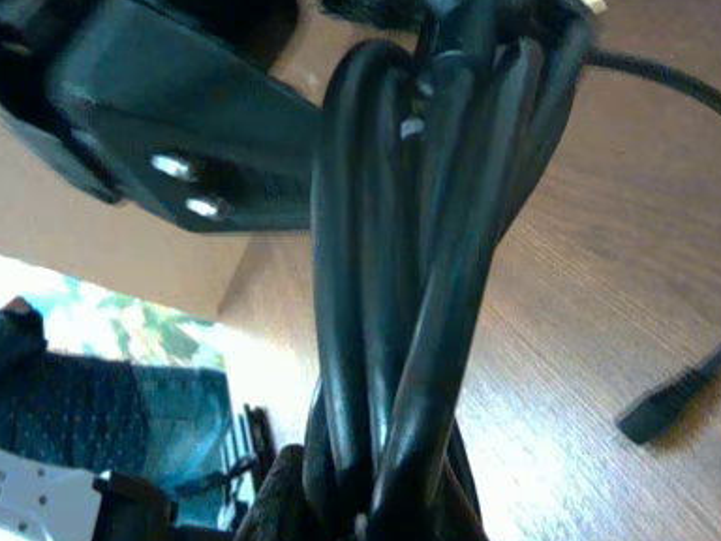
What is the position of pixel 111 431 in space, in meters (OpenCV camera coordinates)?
(-0.434, 0.280, 1.077)

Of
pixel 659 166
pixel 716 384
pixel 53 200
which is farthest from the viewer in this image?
pixel 53 200

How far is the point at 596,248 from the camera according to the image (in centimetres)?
31.8

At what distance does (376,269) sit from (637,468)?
0.22 metres

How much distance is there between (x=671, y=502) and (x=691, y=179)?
14.5 centimetres

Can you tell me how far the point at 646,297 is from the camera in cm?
28.0

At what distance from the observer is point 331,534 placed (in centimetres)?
7.0

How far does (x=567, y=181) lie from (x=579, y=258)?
55 mm

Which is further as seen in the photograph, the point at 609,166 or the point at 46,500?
the point at 46,500

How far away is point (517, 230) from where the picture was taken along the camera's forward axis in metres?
0.38

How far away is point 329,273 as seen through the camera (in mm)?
82

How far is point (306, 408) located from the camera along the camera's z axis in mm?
558

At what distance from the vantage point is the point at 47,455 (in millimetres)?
1025

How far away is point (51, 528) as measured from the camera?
37.4cm

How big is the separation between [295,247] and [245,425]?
0.22 metres

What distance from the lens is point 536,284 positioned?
0.35m

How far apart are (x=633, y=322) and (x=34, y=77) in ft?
0.85

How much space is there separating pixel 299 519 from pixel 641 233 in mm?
272

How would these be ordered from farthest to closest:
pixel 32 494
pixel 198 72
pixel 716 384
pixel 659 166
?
pixel 32 494, pixel 659 166, pixel 716 384, pixel 198 72

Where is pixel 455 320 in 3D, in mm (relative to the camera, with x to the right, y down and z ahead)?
(12, 6, 74)

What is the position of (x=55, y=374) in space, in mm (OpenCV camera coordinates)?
(-530, 181, 1072)

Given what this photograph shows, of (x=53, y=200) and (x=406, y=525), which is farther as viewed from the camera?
(x=53, y=200)

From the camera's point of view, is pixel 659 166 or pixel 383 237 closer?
pixel 383 237
